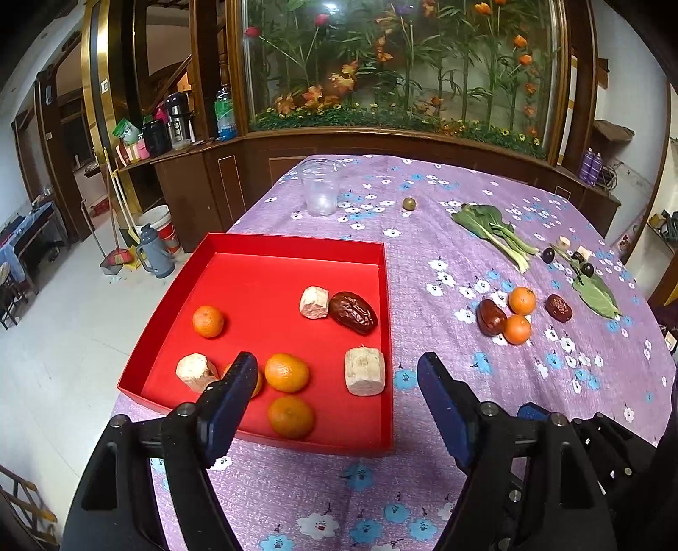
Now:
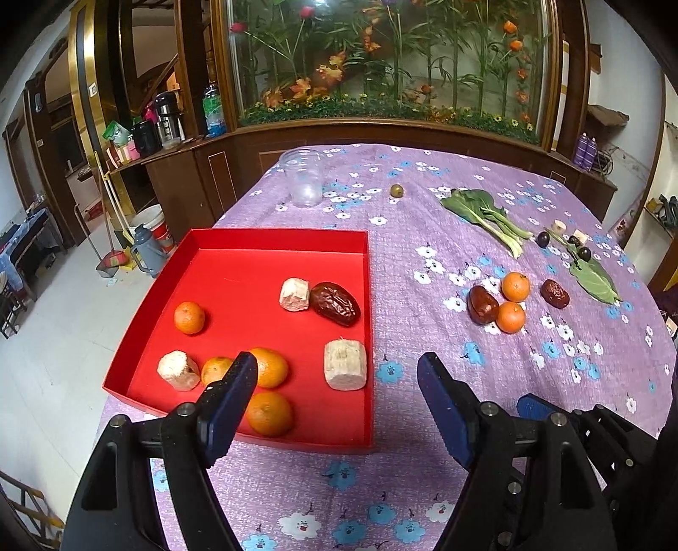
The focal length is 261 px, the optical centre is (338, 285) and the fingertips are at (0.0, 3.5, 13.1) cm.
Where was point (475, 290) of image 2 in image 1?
[485, 303]
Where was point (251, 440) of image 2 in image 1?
[270, 442]
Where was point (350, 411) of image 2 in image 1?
[369, 416]
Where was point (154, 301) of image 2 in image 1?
[171, 302]
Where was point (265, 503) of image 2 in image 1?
[283, 504]
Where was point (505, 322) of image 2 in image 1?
[512, 334]
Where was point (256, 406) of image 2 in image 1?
[279, 409]
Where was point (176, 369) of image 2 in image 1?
[196, 372]
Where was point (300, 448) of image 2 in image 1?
[319, 450]
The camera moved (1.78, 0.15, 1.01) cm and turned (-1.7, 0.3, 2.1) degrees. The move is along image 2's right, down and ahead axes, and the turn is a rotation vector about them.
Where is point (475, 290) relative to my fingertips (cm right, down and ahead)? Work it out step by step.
Same point in image 1: (485, 303)
Lens distortion: too large to triangulate
Estimated depth ≈ 25.2 cm
Right of the camera ≈ 14.7 cm
Down from the camera ≈ 0.6 cm
Offset = (right, down, depth) − fingertips = (14.7, 0.6, 25.2) − (0.0, 3.5, 13.1) = (14.7, -2.9, 12.1) cm
Would closing now pinch that exact spot? no
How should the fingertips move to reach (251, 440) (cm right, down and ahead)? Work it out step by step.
Same point in image 1: (270, 442)
Lens distortion: too large to triangulate
Estimated depth ≈ 15.4 cm
Right of the camera ≈ -6.2 cm
Down from the camera ≈ 11.0 cm
Offset = (right, down, depth) − fingertips = (-6.2, 11.0, 15.4) − (0.0, 3.5, 13.1) = (-6.2, 7.5, 2.3) cm
Would closing now pinch that exact spot? no
